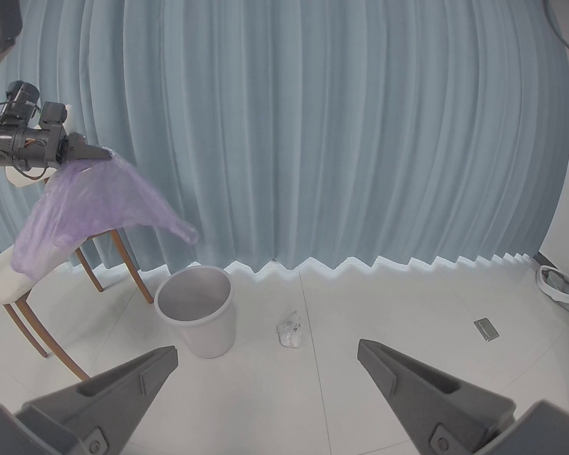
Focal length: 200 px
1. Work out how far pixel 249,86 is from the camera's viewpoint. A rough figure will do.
55 cm.
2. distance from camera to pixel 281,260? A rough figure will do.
91 cm.
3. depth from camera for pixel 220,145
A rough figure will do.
70 cm.
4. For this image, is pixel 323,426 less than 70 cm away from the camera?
Yep.
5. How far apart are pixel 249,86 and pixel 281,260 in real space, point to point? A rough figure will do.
70 cm.
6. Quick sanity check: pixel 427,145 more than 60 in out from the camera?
Nope.
